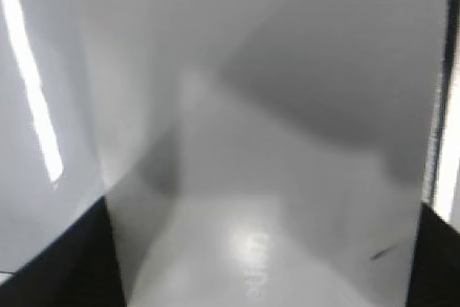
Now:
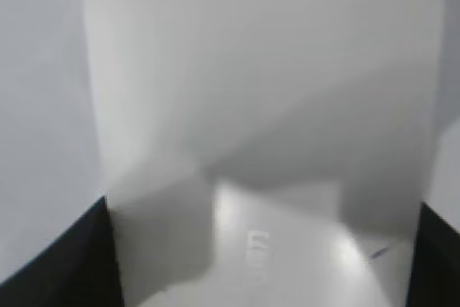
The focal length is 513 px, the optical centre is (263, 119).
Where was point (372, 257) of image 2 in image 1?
moved
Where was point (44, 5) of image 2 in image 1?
out of view
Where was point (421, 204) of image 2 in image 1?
on the gripper
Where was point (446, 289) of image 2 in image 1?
on the gripper
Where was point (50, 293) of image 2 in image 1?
on the gripper
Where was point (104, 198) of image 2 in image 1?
on the gripper
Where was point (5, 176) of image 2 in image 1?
out of view
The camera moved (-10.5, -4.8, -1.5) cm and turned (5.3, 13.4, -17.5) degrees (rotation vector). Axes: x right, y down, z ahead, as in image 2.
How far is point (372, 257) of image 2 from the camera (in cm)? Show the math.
In image 1: it moved, so can't triangulate
Depth by eye: about 10.5 cm
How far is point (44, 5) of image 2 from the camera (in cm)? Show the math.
In image 1: out of view, so can't triangulate
Depth by eye: about 14.0 cm
